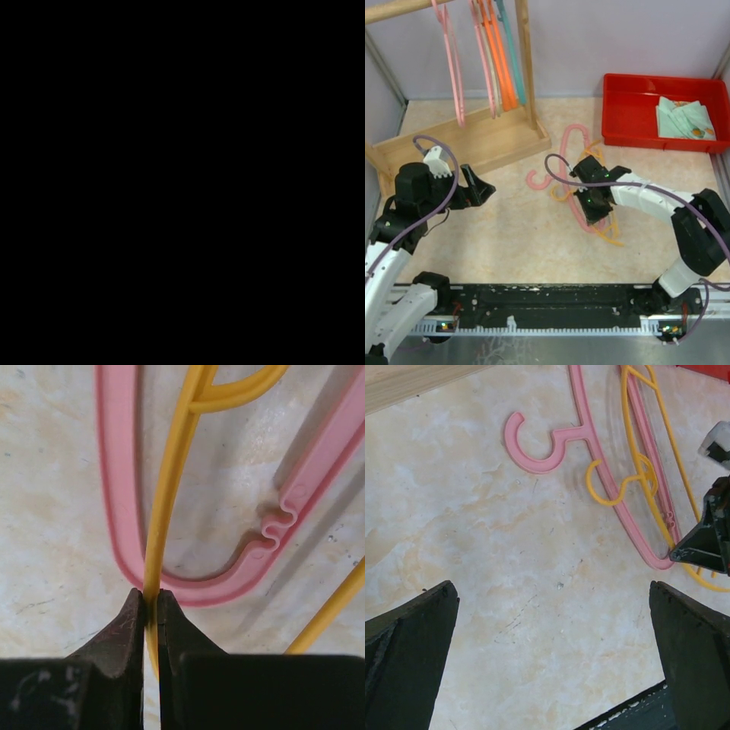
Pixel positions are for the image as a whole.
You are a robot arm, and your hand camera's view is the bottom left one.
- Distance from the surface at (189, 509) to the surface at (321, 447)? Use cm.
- 6.0 cm
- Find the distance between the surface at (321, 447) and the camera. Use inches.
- 5.2 in
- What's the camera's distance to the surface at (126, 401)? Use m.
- 0.126 m
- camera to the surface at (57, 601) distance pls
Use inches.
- 7.7 in
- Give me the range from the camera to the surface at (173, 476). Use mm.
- 115 mm
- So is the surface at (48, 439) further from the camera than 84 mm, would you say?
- yes
